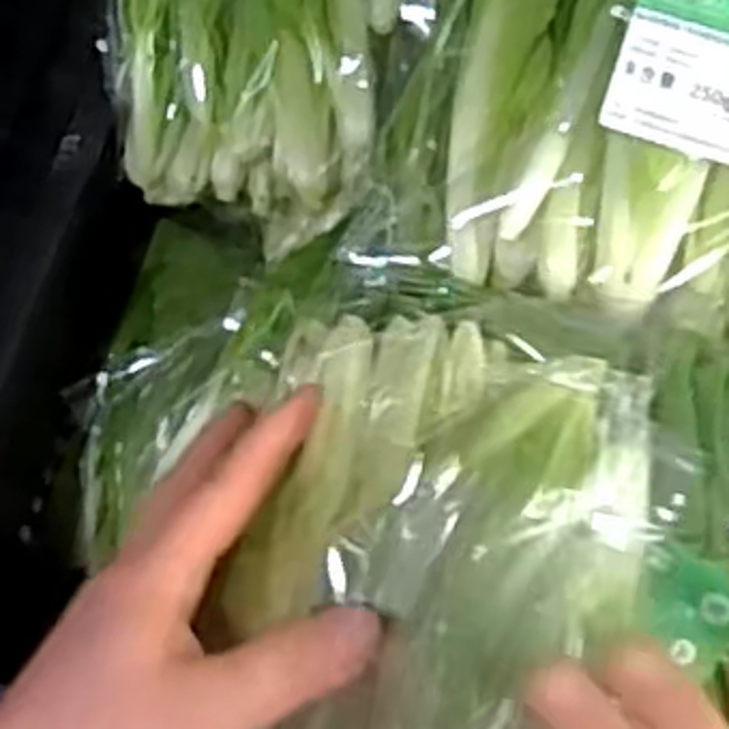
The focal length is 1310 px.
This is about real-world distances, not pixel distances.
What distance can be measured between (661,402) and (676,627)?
0.071 metres

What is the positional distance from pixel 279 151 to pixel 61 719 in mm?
289

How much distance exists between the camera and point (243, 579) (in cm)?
41.0

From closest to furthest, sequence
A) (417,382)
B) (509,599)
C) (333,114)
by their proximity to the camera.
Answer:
(509,599) < (417,382) < (333,114)

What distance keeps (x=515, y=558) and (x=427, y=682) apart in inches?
1.58

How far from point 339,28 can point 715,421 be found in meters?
0.246

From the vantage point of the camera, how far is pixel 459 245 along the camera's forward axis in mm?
446

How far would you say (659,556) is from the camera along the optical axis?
41.9cm

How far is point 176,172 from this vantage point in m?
0.603

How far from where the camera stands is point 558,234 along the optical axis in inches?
17.02

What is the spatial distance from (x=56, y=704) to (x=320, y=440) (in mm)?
112

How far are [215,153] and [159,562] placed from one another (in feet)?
0.808

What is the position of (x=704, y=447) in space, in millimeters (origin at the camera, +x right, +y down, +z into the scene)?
(106, 25, 414)

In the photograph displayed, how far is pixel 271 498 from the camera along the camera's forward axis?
0.413 meters

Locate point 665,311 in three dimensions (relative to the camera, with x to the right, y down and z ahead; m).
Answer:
(0.099, -0.018, 0.435)

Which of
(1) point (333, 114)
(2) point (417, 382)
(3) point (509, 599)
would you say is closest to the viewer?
(3) point (509, 599)

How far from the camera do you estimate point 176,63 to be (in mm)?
587

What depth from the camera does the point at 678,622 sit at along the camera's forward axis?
1.385 ft

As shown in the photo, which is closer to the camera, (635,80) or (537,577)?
(537,577)

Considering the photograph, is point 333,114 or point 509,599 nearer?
point 509,599

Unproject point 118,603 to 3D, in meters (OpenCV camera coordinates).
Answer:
(-0.070, 0.068, 0.379)

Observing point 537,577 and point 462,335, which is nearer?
point 537,577

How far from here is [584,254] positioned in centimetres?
43.3
